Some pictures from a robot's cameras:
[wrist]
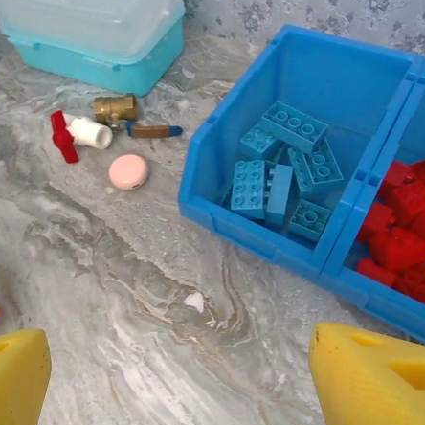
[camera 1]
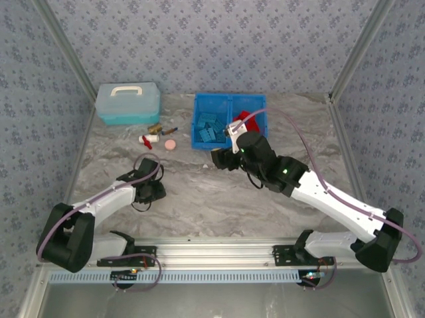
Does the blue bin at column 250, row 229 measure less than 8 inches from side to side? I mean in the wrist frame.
Yes
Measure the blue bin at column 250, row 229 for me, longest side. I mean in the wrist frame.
About 9.6 inches.
